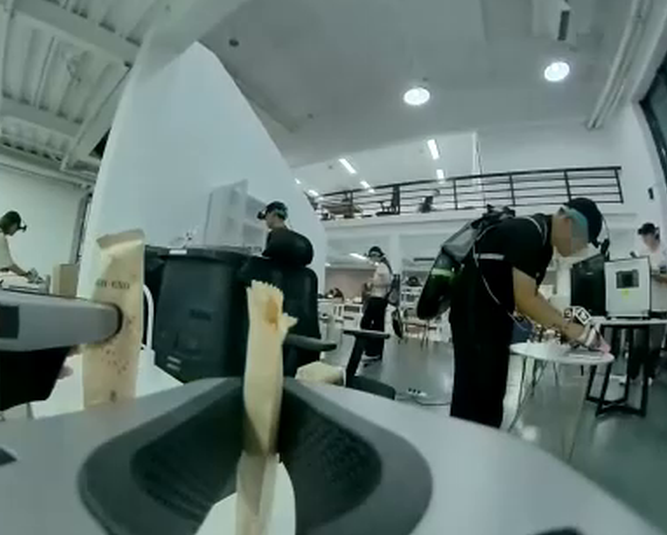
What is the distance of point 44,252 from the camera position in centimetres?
258.5

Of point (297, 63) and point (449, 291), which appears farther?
point (297, 63)

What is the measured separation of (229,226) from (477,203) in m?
5.51

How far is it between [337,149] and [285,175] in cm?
389.9

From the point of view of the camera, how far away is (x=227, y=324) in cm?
118.6

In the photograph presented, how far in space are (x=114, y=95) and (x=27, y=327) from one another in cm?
278.5

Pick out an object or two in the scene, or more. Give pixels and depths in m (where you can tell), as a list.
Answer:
- small white table [566, 357]
- dark railing [479, 186]: 5.716 m

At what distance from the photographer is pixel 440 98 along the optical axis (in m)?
5.50

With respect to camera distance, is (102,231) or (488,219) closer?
(102,231)

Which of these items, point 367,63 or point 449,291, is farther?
point 367,63

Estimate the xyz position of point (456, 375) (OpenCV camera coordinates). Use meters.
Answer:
(0.661, 0.555, 1.352)

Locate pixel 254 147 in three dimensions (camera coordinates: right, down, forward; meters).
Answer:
(-1.030, -1.645, 3.293)

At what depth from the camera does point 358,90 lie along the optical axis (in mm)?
5552

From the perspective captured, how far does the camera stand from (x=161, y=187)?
6.690ft

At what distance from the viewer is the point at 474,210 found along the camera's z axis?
5.62 meters

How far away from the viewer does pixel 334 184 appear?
8.27 m

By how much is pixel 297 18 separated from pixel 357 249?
5.13m

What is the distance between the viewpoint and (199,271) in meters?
1.20
